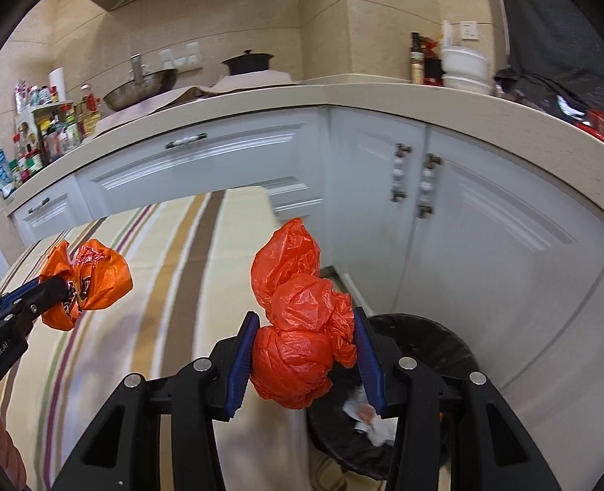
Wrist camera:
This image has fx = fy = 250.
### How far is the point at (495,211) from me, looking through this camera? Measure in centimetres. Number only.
25.8

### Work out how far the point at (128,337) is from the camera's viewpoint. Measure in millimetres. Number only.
170

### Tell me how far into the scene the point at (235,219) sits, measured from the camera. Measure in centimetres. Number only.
32.7

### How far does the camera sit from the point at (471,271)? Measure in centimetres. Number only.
32.3

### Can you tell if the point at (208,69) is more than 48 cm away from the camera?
yes

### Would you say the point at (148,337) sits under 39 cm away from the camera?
yes

